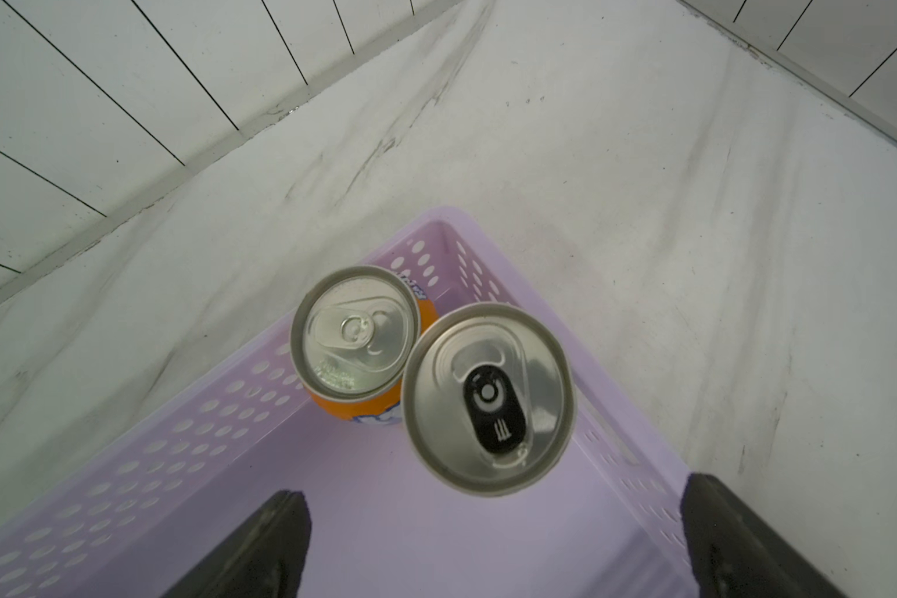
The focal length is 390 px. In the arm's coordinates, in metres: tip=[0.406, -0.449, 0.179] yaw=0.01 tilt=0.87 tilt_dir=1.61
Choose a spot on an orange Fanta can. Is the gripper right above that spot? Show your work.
Orange Fanta can: pixel (354, 333)
Going straight down, the gripper lands at: (473, 497)
Gap right in the picture ≈ -0.048 m
Gap up in the picture ≈ 0.052 m
Picture right, in the arm's axes = (cos(yaw), sin(yaw)) = (cos(0.01), sin(0.01)) = (1.000, 0.010)
Picture up, in the arm's axes = (-sin(yaw), cos(yaw)) = (-0.010, 1.000)
Move = gap right × picture right + gap up × picture up = -0.048 × (1.000, 0.010) + 0.052 × (-0.010, 1.000) = (-0.049, 0.052) m
Target = tip + move = (0.406, -0.449) + (-0.049, 0.052) = (0.357, -0.397) m
Length of the move = √((-0.049)² + 0.052²) = 0.071 m
Lined up (within 0.02 m)? 0.071 ≥ 0.02, so no
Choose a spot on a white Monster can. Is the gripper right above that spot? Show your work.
White Monster can: pixel (490, 396)
Going straight down, the gripper lands at: (473, 497)
Gap right in the picture ≈ 0.005 m
Gap up in the picture ≈ 0.026 m
Picture right, in the arm's axes = (cos(yaw), sin(yaw)) = (cos(0.01), sin(0.01)) = (1.000, 0.010)
Picture up, in the arm's axes = (-sin(yaw), cos(yaw)) = (-0.010, 1.000)
Move = gap right × picture right + gap up × picture up = 0.005 × (1.000, 0.010) + 0.026 × (-0.010, 1.000) = (0.005, 0.026) m
Target = tip + move = (0.406, -0.449) + (0.005, 0.026) = (0.411, -0.423) m
Length of the move = √(0.005² + 0.026²) = 0.026 m
Lined up (within 0.02 m)? 0.026 ≥ 0.02, so no
